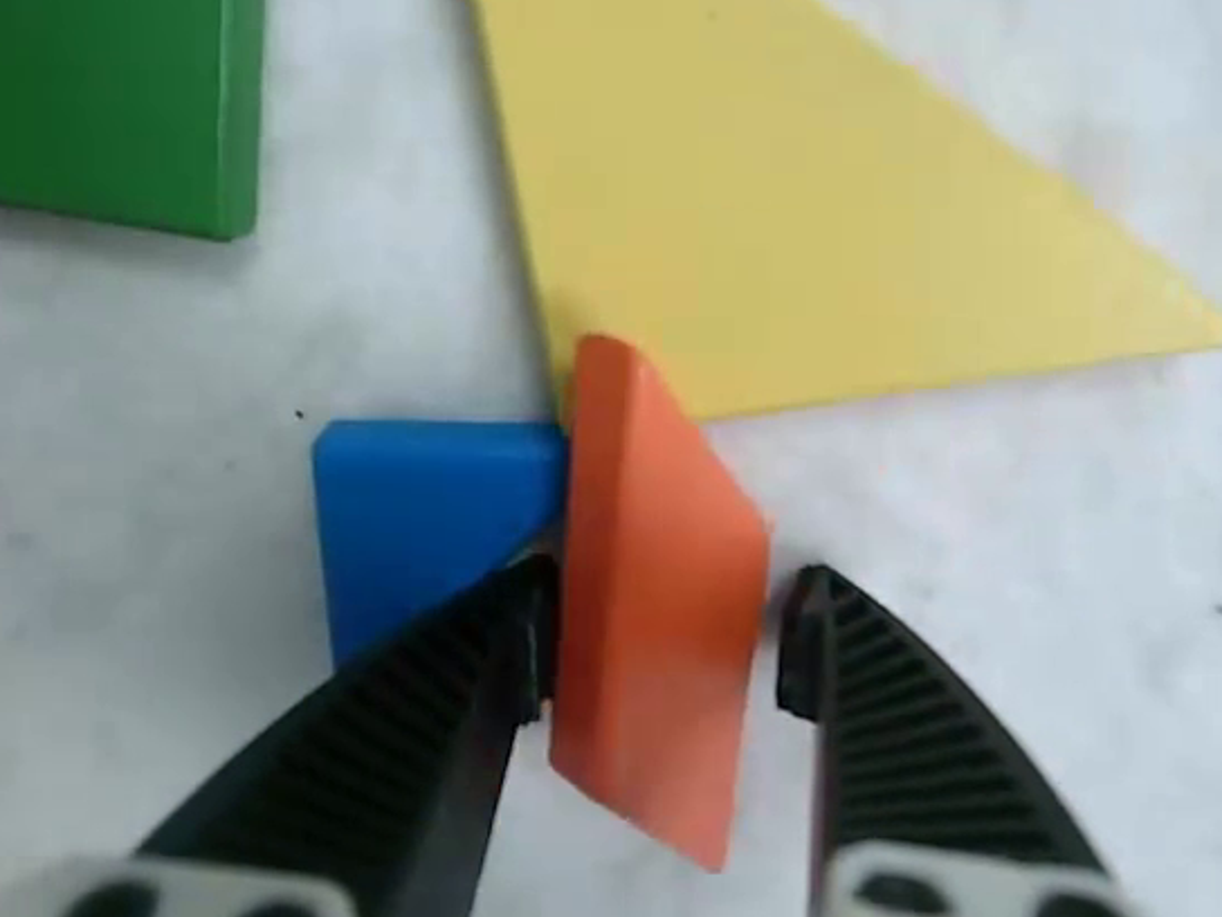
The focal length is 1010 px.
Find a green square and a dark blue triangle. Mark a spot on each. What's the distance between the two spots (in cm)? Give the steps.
Green square: pixel (75, 25), depth ≈ 9.9 cm
Dark blue triangle: pixel (427, 504), depth ≈ 11.1 cm
Gap across the image ≈ 5.8 cm
Depth gap = 11.1 − 9.9 = 1.2 cm
Distance = √(gap across the image² + depth gap²) = √(5.8² + 1.2²) = 5.9 cm
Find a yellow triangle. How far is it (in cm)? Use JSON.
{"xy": [753, 201], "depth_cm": 10.2}
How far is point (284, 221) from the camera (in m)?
0.11
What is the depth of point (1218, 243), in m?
0.10
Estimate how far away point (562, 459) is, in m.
0.11
